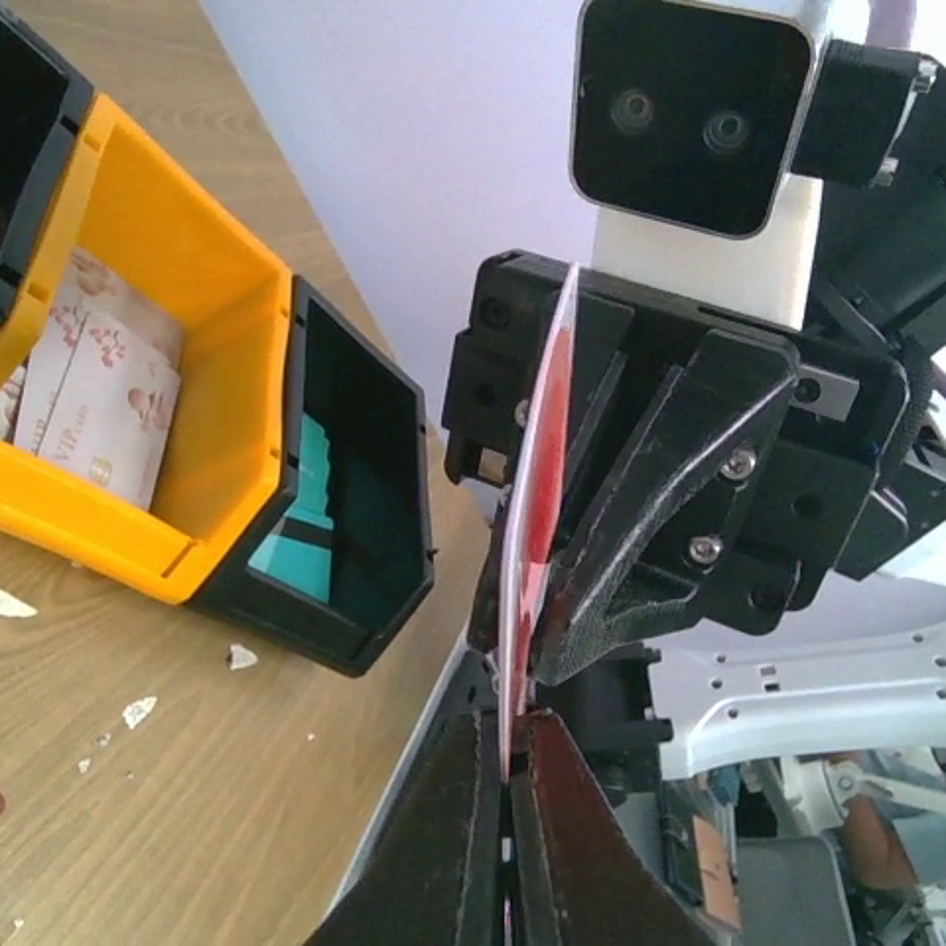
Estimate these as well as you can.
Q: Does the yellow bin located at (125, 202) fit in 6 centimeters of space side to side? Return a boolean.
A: false
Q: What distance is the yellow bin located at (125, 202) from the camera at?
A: 0.356 meters
